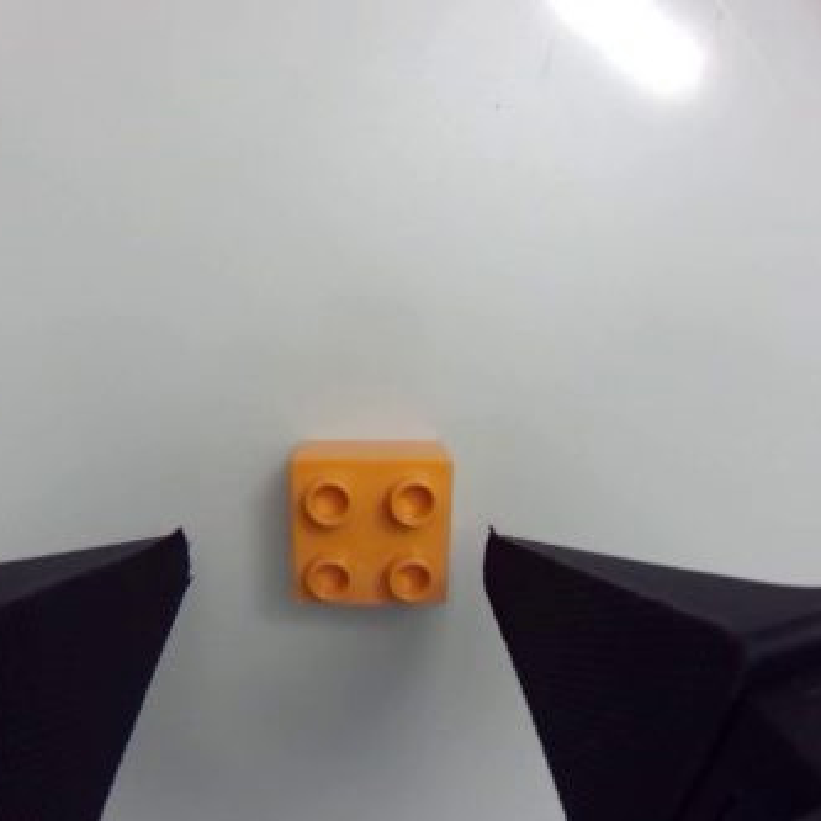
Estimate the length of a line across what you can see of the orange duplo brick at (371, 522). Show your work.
True size ≈ 3.1 cm
Endpoints: (292, 522), (449, 522)
Size in pixels = 449 - 292 = 157 px
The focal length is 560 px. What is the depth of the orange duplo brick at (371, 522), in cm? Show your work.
Depth = focal length * true size / size in pixels = 560 * 3.1 / 157 = 11.1 cm
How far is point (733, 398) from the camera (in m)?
0.119
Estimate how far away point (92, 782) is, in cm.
7.0
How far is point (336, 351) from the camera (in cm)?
12.4
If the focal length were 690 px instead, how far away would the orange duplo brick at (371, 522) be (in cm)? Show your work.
Depth = focal length * true size / size in pixels = 690 * 3.1 / 157 = 13.6 cm
